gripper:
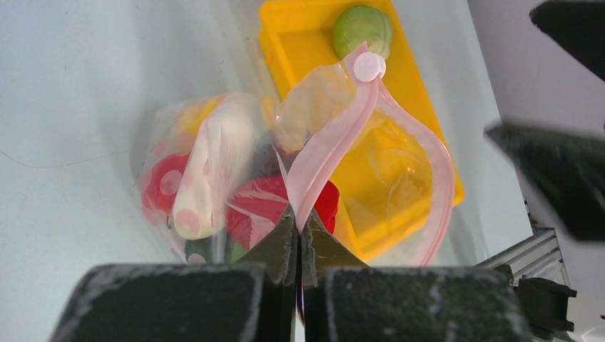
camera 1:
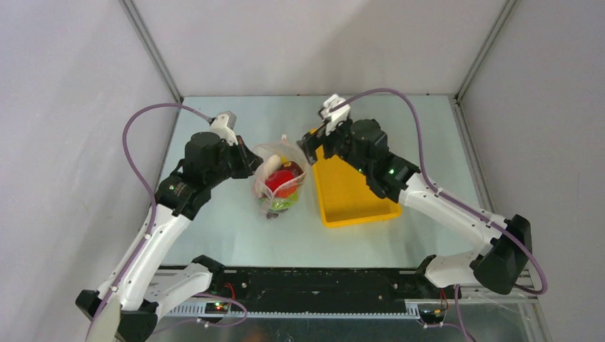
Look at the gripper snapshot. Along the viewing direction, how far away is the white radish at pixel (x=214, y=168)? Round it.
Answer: 26 cm or so.
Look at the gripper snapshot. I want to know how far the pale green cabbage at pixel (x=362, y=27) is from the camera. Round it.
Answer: Roughly 45 cm from the viewpoint.
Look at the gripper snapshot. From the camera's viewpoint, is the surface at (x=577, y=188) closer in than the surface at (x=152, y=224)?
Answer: yes
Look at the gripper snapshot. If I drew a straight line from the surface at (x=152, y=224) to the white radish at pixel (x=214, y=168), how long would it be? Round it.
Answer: Roughly 15 cm.
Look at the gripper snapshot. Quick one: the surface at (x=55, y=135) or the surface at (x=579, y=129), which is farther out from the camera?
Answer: My answer is the surface at (x=579, y=129).
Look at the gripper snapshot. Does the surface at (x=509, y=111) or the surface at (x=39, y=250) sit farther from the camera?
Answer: Farther: the surface at (x=509, y=111)
